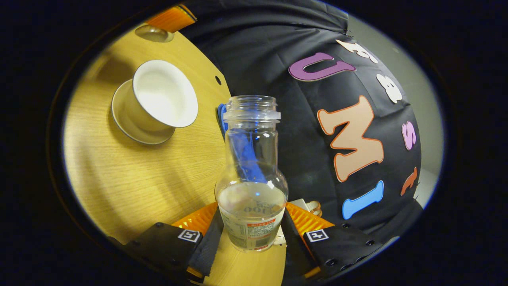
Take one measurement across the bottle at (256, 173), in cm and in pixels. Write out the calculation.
Actual span ≈ 4.9 cm
Edges: (222, 173), (281, 173)
Apparent span = 281 − 222 = 59 px
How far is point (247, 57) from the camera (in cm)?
59.0
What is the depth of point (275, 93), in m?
0.568
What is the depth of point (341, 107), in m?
0.478
